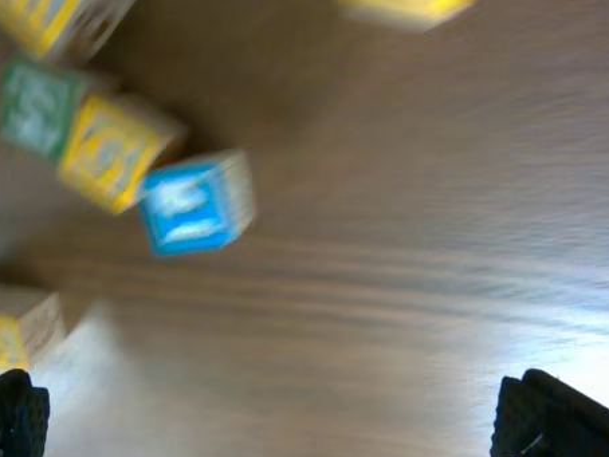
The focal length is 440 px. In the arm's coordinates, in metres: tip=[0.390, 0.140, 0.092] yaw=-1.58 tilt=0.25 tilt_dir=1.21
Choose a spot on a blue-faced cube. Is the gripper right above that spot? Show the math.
Blue-faced cube: at (196, 192)
Spot straight below the gripper: (303, 245)
Gap right in the image ≈ -0.035 m
Gap up in the image ≈ 0.028 m
Image right, in the arm's axes = (cos(yaw), sin(yaw)) = (cos(-1.58), sin(-1.58)) = (-0.009, -1.000)
Image up, in the arm's axes = (-sin(yaw), cos(yaw)) = (1.000, -0.009)
Move = gap right * image right + gap up * image up = -0.035 * (-0.009, -1.000) + 0.028 * (1.000, -0.009) = (0.028, 0.035) m
New position = tip + move = (0.390, 0.140) + (0.028, 0.035) = (0.418, 0.175) m
Length of the move = sqrt(0.028^2 + 0.035^2) = 0.045 m
Lined up (within 0.02 m)? 0.045 >= 0.02, so no
